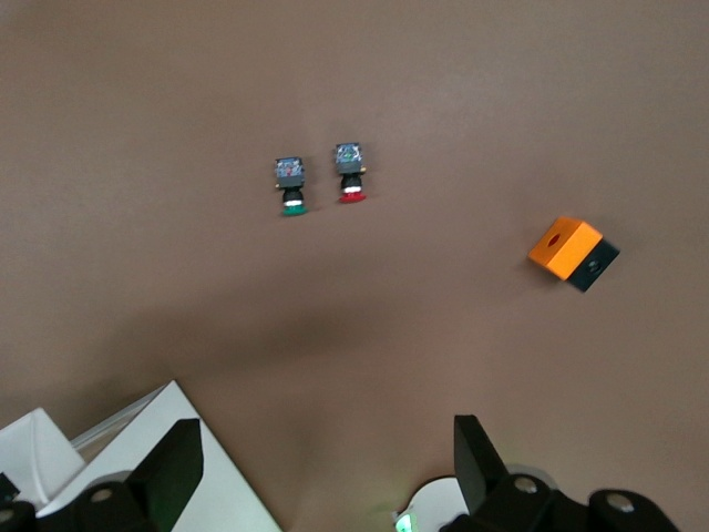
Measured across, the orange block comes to 7.4 centimetres.
